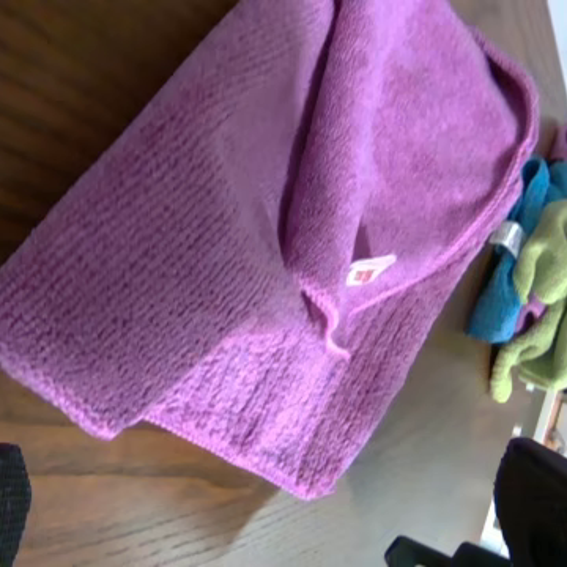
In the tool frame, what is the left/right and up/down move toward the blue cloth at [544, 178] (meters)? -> The gripper should go 0.242m right and 0.035m down.
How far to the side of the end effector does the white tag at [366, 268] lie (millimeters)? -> Close to 43mm right.
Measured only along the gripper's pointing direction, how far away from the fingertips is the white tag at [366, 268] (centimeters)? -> Roughly 10.7cm ahead of the tips.
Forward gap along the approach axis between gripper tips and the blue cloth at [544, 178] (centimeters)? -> 34.9cm.
